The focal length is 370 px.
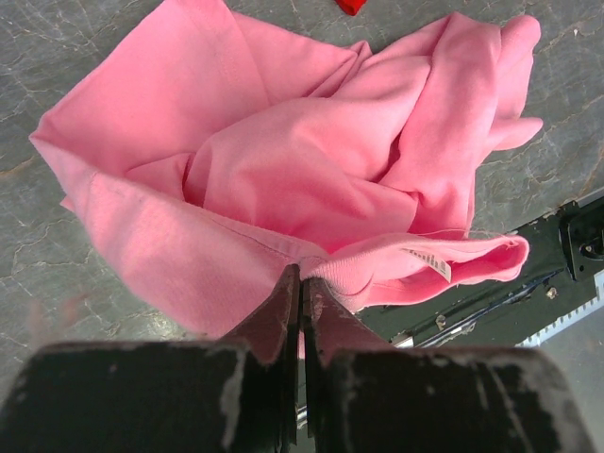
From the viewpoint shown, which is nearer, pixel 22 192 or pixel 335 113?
pixel 335 113

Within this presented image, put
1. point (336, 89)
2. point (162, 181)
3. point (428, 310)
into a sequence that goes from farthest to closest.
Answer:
1. point (428, 310)
2. point (336, 89)
3. point (162, 181)

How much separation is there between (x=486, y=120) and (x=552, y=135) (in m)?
0.170

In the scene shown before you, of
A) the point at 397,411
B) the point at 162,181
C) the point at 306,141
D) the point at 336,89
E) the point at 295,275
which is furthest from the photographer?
the point at 336,89

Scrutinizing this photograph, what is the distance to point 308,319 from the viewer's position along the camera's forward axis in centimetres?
9.2

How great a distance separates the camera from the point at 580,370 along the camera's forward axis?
0.403 m

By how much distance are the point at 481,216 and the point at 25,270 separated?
347 mm

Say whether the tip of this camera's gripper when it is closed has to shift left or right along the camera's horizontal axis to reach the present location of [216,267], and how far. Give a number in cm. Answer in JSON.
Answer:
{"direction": "left", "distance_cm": 3.8}

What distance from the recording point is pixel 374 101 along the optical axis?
0.209 meters

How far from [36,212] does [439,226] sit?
0.247 m

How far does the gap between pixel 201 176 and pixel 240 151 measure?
0.036m

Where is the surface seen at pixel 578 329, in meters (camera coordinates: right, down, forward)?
(0.290, 0.112, 0.391)

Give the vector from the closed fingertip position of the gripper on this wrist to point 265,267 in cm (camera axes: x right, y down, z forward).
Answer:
(-1.5, -0.2, 0.8)

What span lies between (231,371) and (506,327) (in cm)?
38.7

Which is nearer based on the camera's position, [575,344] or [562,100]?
[562,100]

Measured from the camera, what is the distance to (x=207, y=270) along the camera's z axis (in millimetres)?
166

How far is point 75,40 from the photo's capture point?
21.5cm

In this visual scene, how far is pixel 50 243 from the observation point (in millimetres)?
226

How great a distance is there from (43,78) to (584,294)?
0.501m

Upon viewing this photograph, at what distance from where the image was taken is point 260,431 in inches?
1.82

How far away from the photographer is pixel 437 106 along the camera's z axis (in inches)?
8.83

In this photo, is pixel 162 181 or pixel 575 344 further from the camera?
pixel 575 344

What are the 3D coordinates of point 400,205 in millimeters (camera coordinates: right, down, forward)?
(54, -12, 215)

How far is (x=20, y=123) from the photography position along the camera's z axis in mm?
212

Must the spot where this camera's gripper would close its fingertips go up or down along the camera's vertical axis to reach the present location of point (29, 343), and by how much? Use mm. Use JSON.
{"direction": "down", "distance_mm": 56}

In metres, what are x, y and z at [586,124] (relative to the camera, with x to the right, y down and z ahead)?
(0.269, -0.098, 0.351)

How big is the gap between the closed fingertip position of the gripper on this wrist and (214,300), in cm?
4.8
